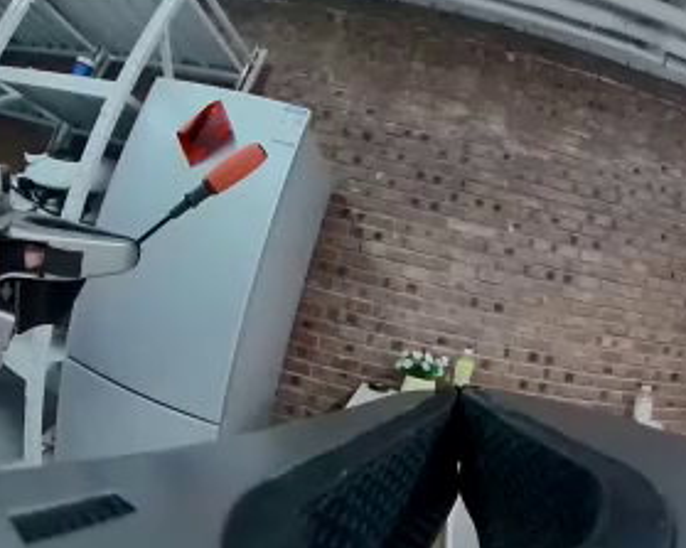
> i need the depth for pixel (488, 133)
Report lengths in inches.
~57.2 in.
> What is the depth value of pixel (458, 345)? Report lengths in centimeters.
~143.3 cm.
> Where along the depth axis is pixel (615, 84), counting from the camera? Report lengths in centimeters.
~133.4 cm.
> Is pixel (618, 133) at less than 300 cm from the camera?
Yes.
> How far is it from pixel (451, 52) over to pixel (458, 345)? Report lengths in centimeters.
~134.2 cm.
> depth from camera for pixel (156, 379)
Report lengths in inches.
~38.4 in.
